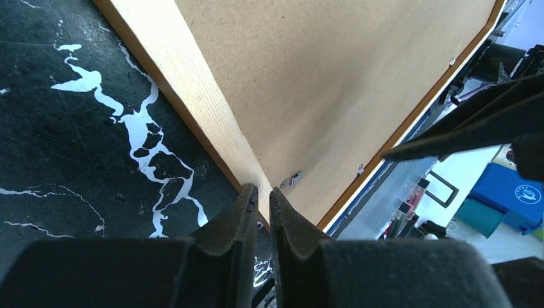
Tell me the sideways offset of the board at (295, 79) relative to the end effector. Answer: Around 0.7 in to the right.
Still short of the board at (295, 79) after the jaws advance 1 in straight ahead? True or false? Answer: True.
